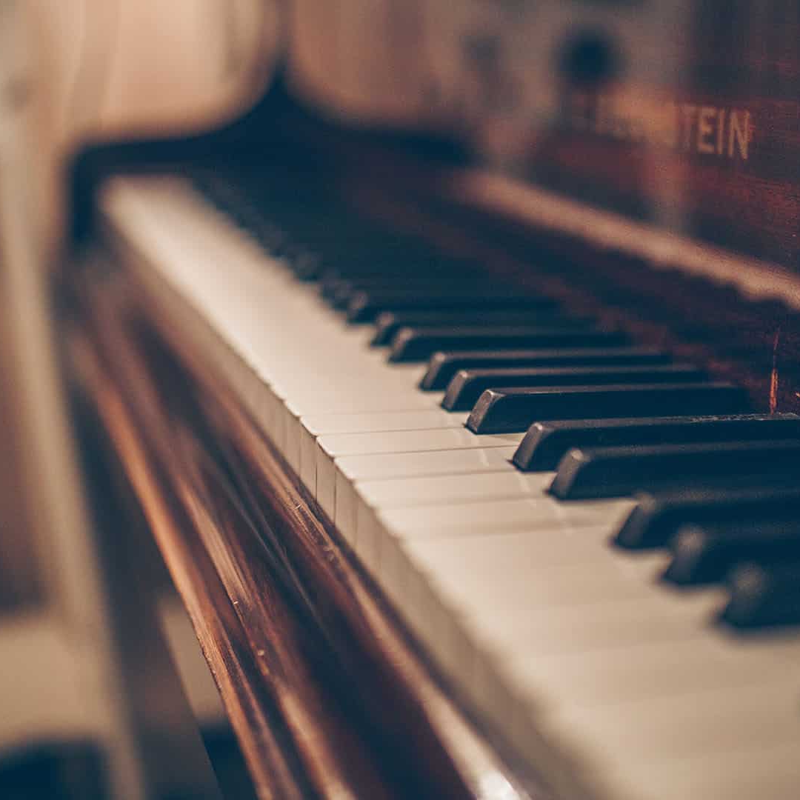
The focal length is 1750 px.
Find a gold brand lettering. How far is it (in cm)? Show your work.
Position in the image: (669, 123)
Edges: (575, 107), (752, 137)
Size in the image = √((752 − 575)² + (137 − 107)²) = 180 px
Real size ≈ 6.3 cm
Depth = focal length × real size ÷ size in the image = 1750 × 6.3 ÷ 180 = 61.2 cm
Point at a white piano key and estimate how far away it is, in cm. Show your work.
Position in the image: (452, 489)
Edges: (360, 494), (552, 481)
Size in the image = √((552 − 360)² + (494 − 481)²) = 192 px
Real size ≈ 5.0 cm
Depth = focal length × real size ÷ size in the image = 1750 × 5.0 ÷ 192 = 45.6 cm
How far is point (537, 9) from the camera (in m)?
0.80
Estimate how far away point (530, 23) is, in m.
0.81
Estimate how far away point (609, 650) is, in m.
0.36
